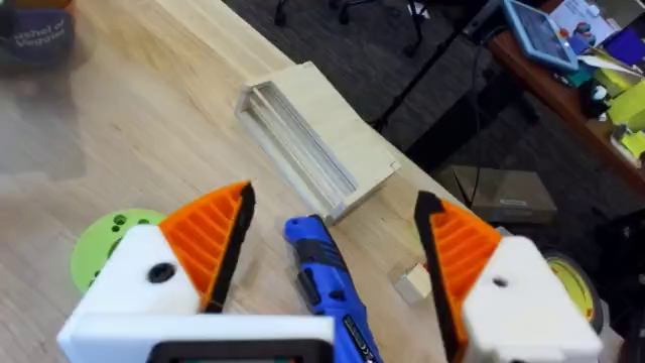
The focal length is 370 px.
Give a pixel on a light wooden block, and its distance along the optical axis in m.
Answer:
(317, 136), 0.421 m

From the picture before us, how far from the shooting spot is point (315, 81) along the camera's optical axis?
18.43 inches

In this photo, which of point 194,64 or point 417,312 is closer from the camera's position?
point 417,312

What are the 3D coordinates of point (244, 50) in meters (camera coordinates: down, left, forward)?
(-0.176, 0.116, 0.520)

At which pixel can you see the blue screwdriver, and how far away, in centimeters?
[323, 272], 35.7 centimeters

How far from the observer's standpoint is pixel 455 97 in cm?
237.8

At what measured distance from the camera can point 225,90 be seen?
1.539 feet

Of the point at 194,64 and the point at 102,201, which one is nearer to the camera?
the point at 102,201

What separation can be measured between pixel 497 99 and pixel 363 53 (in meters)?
1.055

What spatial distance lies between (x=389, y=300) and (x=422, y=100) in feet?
6.429

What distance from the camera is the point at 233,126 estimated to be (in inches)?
17.55

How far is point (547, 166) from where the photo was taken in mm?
2396

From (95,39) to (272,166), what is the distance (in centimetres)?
25.2

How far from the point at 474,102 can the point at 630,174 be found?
514 mm

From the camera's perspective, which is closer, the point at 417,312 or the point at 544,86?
the point at 417,312

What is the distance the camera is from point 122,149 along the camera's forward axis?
0.374 meters

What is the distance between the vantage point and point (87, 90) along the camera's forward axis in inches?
15.41

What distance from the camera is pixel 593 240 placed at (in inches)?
86.28

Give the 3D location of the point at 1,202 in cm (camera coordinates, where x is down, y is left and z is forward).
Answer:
(2.2, 27.3, 30.9)
